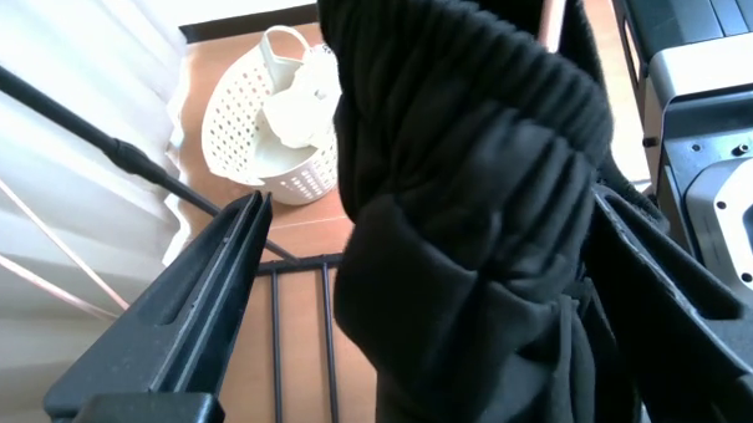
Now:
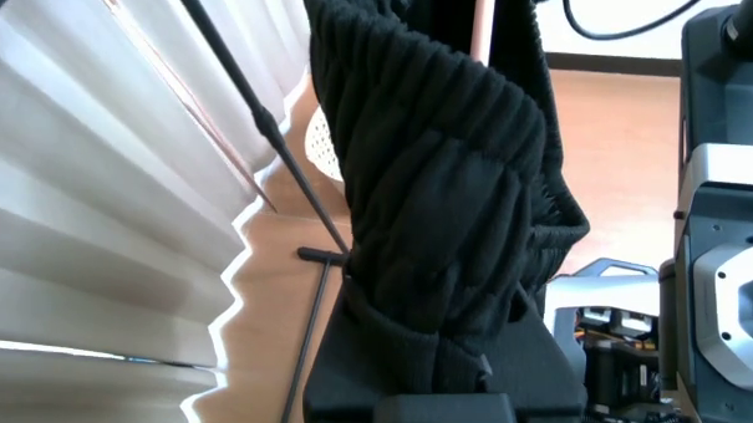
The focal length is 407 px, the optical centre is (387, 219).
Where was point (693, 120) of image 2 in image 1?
[638, 22]
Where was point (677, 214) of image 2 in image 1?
[647, 141]
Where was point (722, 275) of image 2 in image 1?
[722, 205]
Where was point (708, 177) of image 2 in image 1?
[675, 91]
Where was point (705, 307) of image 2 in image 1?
[713, 249]
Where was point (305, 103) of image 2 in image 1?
[193, 104]
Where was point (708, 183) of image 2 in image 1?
[677, 98]
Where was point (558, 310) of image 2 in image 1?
hidden
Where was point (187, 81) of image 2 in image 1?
[26, 122]
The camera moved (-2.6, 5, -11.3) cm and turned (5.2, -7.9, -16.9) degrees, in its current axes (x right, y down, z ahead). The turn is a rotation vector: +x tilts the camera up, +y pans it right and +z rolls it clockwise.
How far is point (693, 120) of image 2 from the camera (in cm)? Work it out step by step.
Match in image 1: (638, 22)
Lens distortion: small
Corrected for the turn = (638, 22) rotated by (-5.2, 7.9, 16.9) degrees = (759, 141)
Parallax in x = 759 - 693 = 66 px
Pixels from centre = 759 - 387 = 372 px
Depth = (focal length * move right - pixels from centre * move ahead) / parallax = (407 * (-2.6) - 372 * (-11.3)) / 66 = (-1058.2 - (-4203.6)) / 66 = 3145.4 / 66 = 47.7 cm
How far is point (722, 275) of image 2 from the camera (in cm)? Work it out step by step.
Match in image 1: (722, 205)
Lens distortion: small
Corrected for the turn = (722, 205) rotated by (-5.2, 7.9, 16.9) degrees = (815, 364)
Parallax in x = 815 - 722 = 93 px
Pixels from centre = 815 - 387 = 428 px
Depth = (focal length * move right - pixels from centre * move ahead) / parallax = (407 * (-2.6) - 428 * (-11.3)) / 93 = (-1058.2 - (-4836.4)) / 93 = 3778.2 / 93 = 40.6 cm
